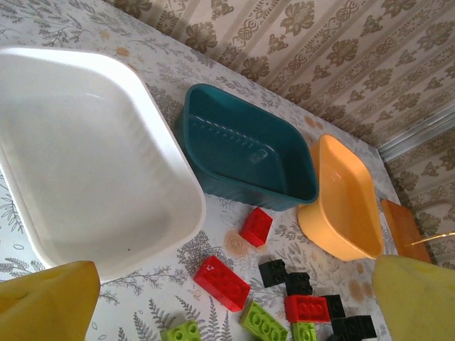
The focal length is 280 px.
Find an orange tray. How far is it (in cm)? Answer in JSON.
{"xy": [342, 223], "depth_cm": 56.1}
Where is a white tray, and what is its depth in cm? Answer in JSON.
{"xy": [106, 192], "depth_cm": 31.2}
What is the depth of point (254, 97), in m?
0.607
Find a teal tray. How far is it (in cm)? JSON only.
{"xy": [249, 158], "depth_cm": 49.0}
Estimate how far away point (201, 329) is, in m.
0.302
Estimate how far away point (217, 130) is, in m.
0.472
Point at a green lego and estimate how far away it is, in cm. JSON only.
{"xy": [302, 327], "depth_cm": 36.6}
